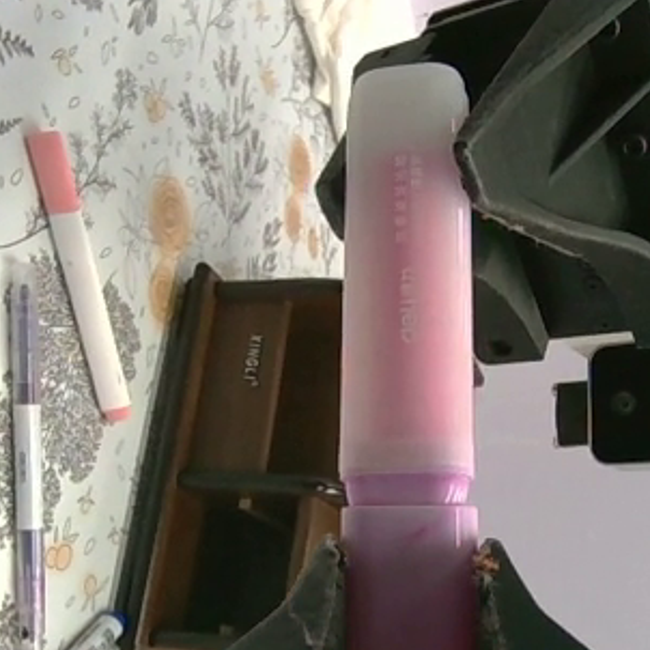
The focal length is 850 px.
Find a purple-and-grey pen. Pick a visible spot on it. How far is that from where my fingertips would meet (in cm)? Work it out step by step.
Where the fingertips would meet: at (416, 555), depth ≈ 14.9 cm
Purple-and-grey pen: at (29, 513), depth ≈ 32.3 cm
Ahead = object depth − fingertip depth = 32.3 − 14.9 = 17.4 cm
Right of the fingertips ≈ -15.1 cm
Down from the fingertips ≈ 0.7 cm
Straight-line distance = √(ahead² + right² + down²) = √(17.4² + (-15.1)² + 0.7²) = 23.0 cm
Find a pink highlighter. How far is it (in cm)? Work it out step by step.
Location: (407, 457)
Edge pixels: (344, 406), (473, 403)
Size in pixels = √((473 − 344)² + (406 − 403)²) = 129 px
True size ≈ 2.2 cm
Depth = focal length × true size ÷ size in pixels = 850 × 2.2 ÷ 129 = 14.5 cm
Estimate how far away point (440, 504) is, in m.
0.137
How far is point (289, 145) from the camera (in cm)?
56.5
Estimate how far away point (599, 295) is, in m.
0.254
